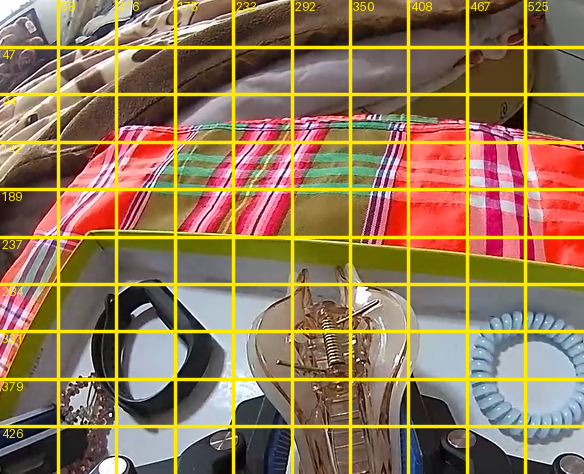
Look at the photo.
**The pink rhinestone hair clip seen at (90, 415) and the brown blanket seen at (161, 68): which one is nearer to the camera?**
The pink rhinestone hair clip

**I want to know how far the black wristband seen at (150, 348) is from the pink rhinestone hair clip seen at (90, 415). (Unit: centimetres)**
Approx. 4.5 cm

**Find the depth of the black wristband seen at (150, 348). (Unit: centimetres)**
Approx. 16.4 cm

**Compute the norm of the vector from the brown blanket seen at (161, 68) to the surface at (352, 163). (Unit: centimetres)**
Approx. 32.9 cm

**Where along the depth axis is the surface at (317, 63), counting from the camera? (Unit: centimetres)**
Approx. 42.6 cm

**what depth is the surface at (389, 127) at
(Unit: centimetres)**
Approx. 23.7 cm

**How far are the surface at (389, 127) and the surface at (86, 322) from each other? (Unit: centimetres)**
Approx. 22.2 cm

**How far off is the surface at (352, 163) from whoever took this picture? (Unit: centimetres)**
Approx. 21.5 cm

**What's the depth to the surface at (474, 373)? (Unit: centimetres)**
Approx. 11.9 cm

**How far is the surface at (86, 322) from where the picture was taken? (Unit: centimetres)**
Approx. 18.3 cm

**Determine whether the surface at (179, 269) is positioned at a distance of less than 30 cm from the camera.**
Yes

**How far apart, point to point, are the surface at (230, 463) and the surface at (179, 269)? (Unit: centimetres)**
Approx. 12.0 cm

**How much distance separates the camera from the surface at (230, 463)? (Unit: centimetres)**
Approx. 6.9 cm

